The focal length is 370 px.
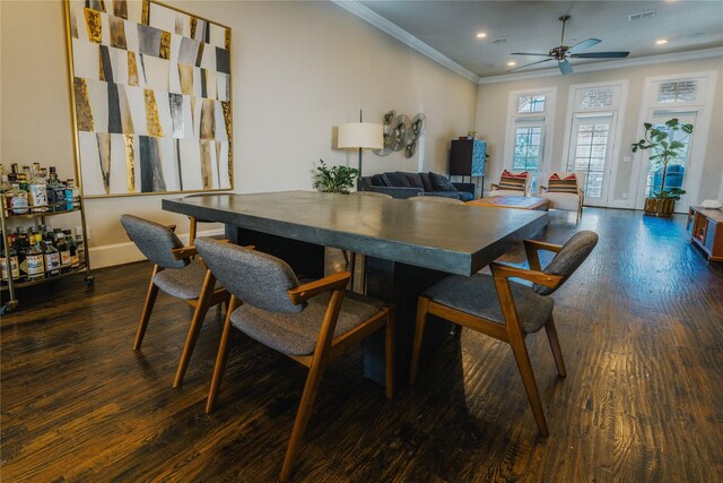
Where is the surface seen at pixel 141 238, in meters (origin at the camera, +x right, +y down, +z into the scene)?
(-0.87, -0.01, 1.48)

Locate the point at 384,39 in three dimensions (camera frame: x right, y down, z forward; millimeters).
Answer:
(362, -3161, 5828)

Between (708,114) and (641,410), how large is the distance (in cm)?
827

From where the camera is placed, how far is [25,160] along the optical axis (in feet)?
8.39

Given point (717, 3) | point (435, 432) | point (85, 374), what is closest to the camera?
point (435, 432)

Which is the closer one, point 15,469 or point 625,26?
point 15,469

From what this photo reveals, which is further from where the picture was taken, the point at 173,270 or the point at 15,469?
the point at 173,270

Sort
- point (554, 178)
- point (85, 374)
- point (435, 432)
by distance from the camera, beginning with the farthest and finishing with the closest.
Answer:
point (554, 178) > point (85, 374) > point (435, 432)

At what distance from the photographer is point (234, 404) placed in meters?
1.42

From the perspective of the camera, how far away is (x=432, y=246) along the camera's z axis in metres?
1.04

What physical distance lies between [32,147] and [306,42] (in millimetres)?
3052

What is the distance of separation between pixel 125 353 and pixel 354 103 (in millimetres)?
4553

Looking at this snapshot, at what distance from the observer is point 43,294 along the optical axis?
2473 millimetres

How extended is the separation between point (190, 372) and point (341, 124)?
3984mm

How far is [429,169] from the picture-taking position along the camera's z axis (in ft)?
25.5

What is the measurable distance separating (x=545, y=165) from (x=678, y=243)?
439 cm

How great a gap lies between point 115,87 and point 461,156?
664 centimetres

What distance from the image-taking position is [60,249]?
2.47 metres

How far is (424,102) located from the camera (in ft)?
23.4

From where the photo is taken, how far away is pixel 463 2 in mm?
4910

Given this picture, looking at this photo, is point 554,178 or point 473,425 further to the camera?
point 554,178

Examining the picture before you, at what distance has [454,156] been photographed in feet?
26.9

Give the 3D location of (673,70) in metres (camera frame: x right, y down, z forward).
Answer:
(6.01, -3.28, 7.18)
